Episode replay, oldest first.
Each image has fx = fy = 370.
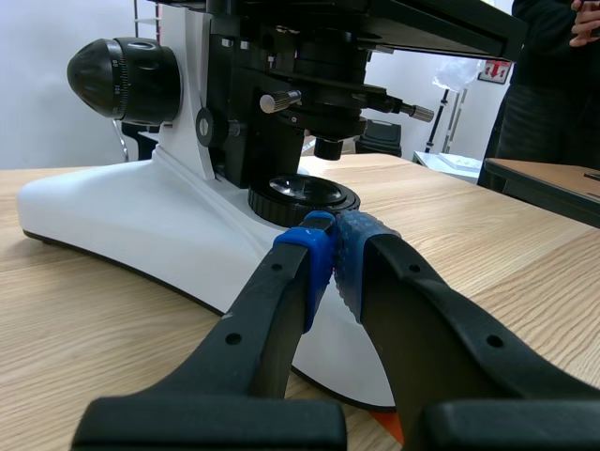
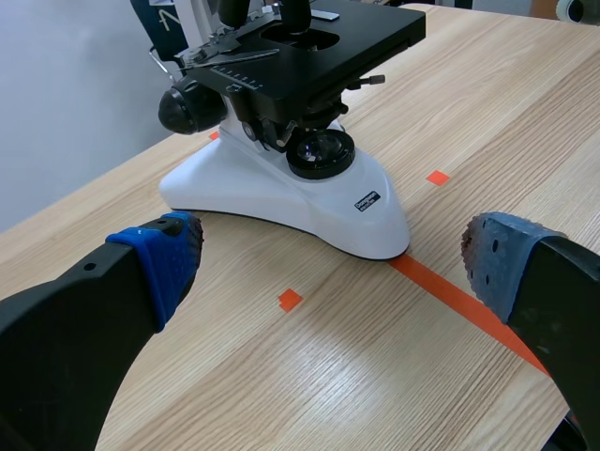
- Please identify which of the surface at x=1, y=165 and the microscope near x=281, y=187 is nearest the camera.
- the microscope near x=281, y=187
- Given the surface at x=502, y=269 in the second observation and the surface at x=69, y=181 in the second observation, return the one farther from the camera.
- the surface at x=69, y=181 in the second observation
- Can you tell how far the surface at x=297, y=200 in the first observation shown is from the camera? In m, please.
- approximately 0.192 meters
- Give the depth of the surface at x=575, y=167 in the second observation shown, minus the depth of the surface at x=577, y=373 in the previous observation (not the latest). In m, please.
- 0.143 meters
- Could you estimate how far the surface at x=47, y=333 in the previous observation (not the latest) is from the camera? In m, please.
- approximately 0.195 meters
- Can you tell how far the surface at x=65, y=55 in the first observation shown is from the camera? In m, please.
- approximately 1.027 meters
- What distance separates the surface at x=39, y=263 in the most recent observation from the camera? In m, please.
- approximately 0.449 meters
